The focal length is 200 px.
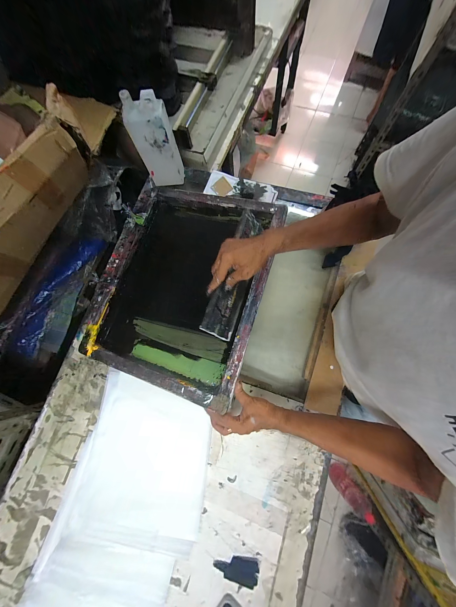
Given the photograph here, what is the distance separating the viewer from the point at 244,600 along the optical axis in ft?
1.327

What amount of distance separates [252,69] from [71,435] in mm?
1323

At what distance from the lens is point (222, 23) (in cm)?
68.9

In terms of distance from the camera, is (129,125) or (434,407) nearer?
(434,407)

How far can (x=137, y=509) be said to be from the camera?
43.9 cm

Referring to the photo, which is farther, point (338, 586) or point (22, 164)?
point (338, 586)

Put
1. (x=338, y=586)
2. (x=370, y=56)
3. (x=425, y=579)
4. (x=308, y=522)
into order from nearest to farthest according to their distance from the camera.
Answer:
(x=308, y=522) → (x=425, y=579) → (x=338, y=586) → (x=370, y=56)

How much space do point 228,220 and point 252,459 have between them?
602 millimetres

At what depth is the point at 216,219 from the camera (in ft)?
1.840

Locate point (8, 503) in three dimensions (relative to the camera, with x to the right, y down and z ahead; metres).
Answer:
(-0.518, 0.471, 0.470)

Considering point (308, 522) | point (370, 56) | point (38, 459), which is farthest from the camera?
point (370, 56)

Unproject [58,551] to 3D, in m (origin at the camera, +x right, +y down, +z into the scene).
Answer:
(-0.361, 0.528, 0.424)

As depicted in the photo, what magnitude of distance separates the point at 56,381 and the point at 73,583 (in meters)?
0.410

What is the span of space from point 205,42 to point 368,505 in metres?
1.901

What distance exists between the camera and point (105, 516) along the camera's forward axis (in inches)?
17.34

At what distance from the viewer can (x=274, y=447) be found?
46.7 cm

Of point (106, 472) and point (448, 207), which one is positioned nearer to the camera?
point (448, 207)

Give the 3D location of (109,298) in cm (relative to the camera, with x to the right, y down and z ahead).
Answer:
(-31.1, -1.3, 52.3)

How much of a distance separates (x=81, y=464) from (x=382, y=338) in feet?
2.238

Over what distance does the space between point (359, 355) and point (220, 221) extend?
0.456m

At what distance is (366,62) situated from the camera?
4.568ft

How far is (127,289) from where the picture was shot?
0.525m

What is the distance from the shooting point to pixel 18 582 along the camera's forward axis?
43.6cm
